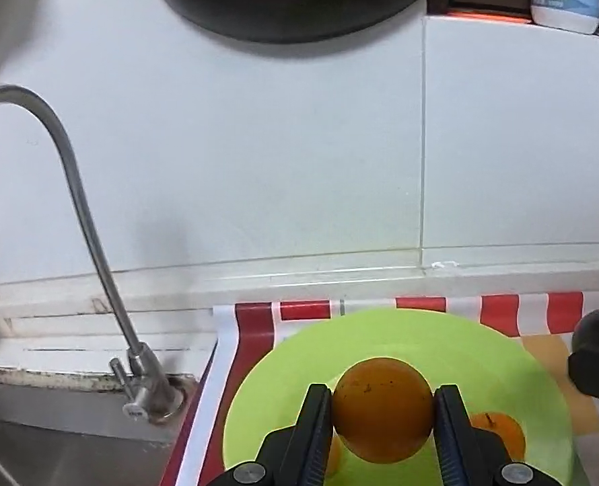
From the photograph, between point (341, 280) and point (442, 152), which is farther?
point (341, 280)

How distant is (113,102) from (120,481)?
285 mm

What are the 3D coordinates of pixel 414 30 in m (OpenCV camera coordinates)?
(0.072, -0.149, 0.251)

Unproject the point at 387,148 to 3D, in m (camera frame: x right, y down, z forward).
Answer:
(0.062, -0.070, 0.294)

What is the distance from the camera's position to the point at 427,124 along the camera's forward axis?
281mm

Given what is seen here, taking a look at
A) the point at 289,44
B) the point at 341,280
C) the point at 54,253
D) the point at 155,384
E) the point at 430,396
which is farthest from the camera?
the point at 54,253

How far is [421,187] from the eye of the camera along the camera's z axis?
0.998 ft

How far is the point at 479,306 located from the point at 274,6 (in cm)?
27.6

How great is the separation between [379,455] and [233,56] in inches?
10.54

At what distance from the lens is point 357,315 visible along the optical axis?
0.322 metres

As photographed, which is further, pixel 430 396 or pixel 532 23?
pixel 532 23

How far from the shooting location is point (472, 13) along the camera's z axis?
27.0 centimetres

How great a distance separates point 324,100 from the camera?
0.925 ft

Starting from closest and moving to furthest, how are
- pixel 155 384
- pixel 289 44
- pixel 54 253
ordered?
1. pixel 289 44
2. pixel 155 384
3. pixel 54 253

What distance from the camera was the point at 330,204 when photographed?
0.319 meters

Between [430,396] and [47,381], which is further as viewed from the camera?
[47,381]

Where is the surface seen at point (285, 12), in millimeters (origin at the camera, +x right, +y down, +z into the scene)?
(-15, -144, 231)

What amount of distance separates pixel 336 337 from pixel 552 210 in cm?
20.8

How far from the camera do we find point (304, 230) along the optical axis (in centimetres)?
33.2

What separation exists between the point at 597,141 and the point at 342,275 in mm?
243

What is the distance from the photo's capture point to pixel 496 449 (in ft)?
0.256

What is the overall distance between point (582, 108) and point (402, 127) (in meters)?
0.146

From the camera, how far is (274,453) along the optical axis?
0.288 ft
